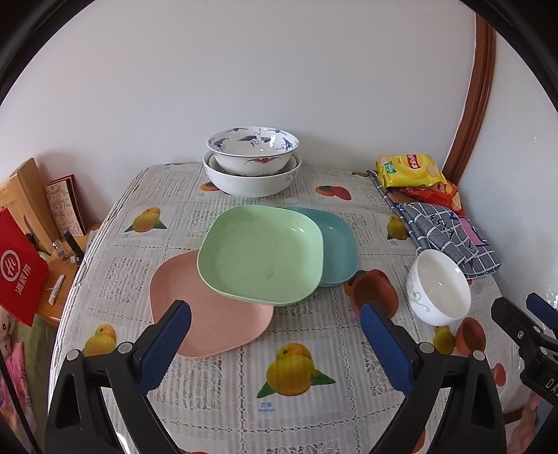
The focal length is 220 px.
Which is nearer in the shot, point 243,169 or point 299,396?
point 299,396

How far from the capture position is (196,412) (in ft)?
0.529

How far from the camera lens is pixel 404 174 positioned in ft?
1.419

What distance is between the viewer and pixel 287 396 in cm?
18.7

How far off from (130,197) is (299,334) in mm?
429

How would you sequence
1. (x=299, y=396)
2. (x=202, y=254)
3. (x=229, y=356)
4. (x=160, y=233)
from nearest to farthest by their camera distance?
1. (x=299, y=396)
2. (x=229, y=356)
3. (x=202, y=254)
4. (x=160, y=233)

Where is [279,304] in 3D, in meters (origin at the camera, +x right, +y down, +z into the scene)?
(0.003, 0.059, 0.203)

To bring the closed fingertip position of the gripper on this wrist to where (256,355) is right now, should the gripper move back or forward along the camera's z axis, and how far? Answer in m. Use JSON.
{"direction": "forward", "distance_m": 0.087}

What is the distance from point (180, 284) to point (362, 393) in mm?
263

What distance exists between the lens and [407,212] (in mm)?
378

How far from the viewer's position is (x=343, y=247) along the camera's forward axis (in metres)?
0.327

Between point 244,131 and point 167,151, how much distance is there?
211 millimetres

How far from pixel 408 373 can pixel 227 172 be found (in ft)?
1.287

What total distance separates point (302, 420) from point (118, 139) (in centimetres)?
69.2

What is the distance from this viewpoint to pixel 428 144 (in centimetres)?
50.2

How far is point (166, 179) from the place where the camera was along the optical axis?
1.440 feet

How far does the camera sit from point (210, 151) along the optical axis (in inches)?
15.97

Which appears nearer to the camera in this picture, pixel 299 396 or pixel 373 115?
pixel 299 396

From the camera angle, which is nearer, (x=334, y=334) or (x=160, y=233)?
(x=334, y=334)

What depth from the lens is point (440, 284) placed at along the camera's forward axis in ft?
0.887

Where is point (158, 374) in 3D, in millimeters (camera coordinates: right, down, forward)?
(-48, 54, 66)

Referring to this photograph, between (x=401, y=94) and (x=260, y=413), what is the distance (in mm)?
711

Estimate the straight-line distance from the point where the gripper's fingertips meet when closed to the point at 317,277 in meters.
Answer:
0.106

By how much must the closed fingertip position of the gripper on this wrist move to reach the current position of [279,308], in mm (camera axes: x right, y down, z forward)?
(5, 48, 132)

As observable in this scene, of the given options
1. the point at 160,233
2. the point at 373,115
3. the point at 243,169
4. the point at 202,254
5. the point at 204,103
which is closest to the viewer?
the point at 202,254

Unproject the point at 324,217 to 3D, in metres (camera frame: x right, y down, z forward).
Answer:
(0.081, -0.044, 0.352)

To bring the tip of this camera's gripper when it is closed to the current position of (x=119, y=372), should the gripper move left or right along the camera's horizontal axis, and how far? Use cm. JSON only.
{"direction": "left", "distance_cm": 5.3}
